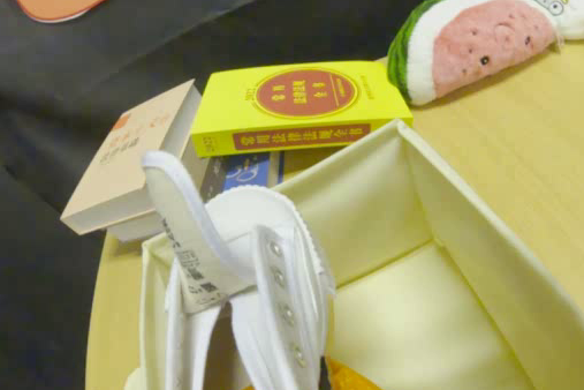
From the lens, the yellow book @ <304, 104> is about 0.440 m away.
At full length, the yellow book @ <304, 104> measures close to 0.261 m.
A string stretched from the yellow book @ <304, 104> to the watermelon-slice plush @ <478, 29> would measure 0.260 m.
